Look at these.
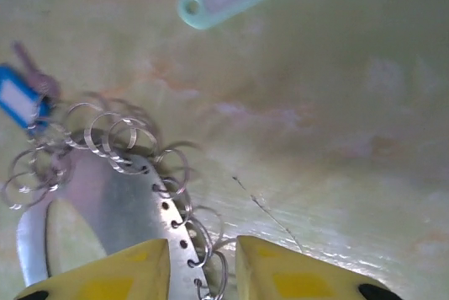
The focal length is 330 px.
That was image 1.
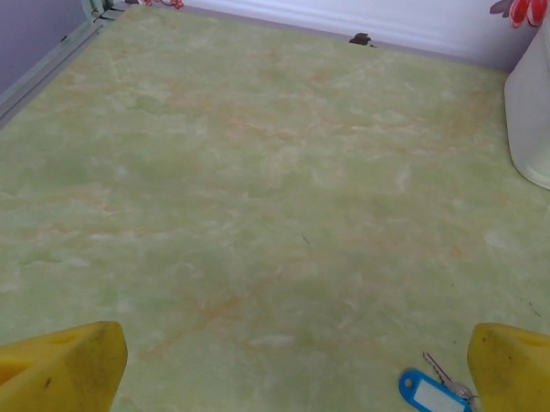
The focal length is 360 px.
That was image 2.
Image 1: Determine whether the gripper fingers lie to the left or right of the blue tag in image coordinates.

right

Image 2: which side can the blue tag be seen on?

right

